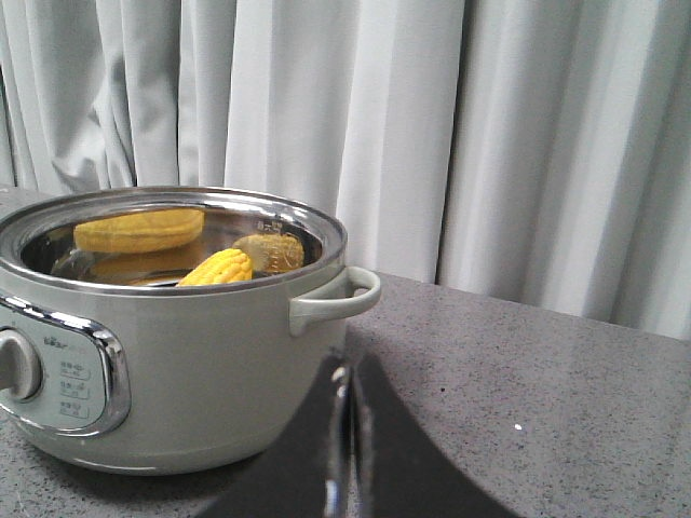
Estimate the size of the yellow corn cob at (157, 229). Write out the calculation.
True span ≈ 11.0 cm
Edges: (75, 241), (204, 223)
Span in the image = √((204 − 75)² + (241 − 223)²) = 130 px
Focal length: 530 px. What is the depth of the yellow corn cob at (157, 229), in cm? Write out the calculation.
Distance from the camera = focal length × true span ÷ span in the image = 530 × 11.0 ÷ 130 = 44.8 cm
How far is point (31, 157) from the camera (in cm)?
93.1
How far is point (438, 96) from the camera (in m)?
0.617
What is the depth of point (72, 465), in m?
0.342
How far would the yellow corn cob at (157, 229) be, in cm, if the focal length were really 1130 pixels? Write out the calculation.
Distance from the camera = focal length × true span ÷ span in the image = 1130 × 11.0 ÷ 130 = 95.6 cm
